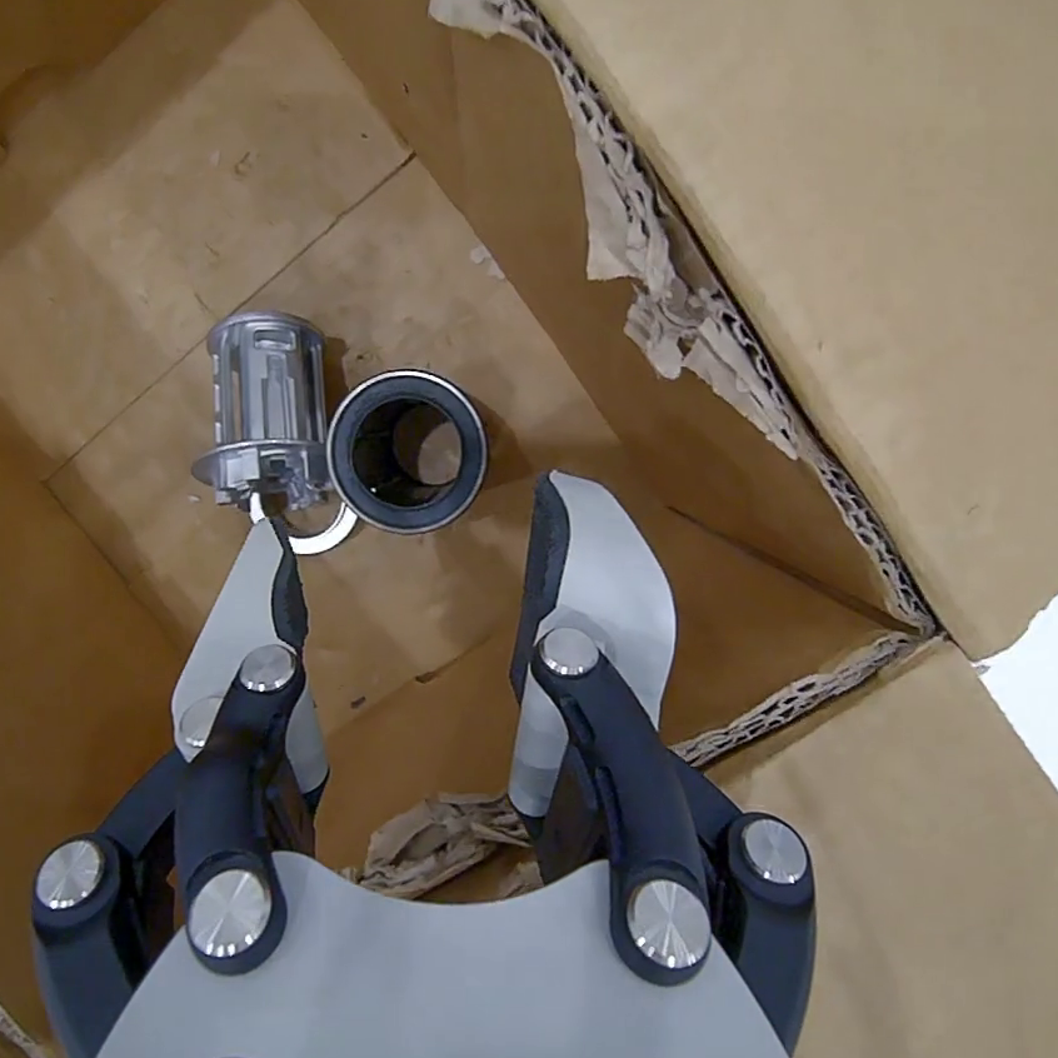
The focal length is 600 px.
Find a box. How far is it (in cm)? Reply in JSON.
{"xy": [831, 178], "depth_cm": 9.4}
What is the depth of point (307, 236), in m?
0.246
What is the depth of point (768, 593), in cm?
15.4
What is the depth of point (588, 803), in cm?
7.4
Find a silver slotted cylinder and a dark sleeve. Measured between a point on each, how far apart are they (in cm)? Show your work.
Silver slotted cylinder: pixel (267, 404), depth ≈ 21.5 cm
Dark sleeve: pixel (405, 455), depth ≈ 25.8 cm
Gap across the image ≈ 4.7 cm
Depth gap = 25.8 − 21.5 = 4.3 cm
Distance = √(gap across the image² + depth gap²) = √(4.7² + 4.3²) = 6.4 cm
